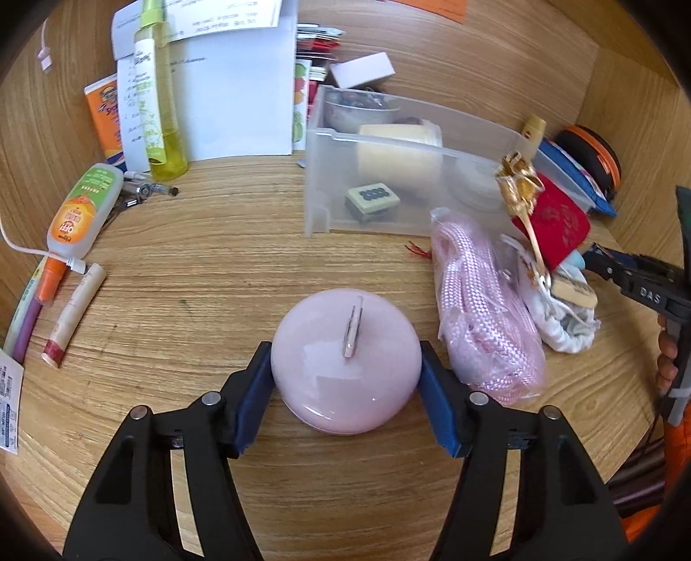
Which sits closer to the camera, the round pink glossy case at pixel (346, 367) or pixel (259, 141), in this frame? the round pink glossy case at pixel (346, 367)
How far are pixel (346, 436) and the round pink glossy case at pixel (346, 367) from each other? approx. 43 mm
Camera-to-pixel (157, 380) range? approx. 106 mm
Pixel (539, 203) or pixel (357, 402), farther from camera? pixel (539, 203)
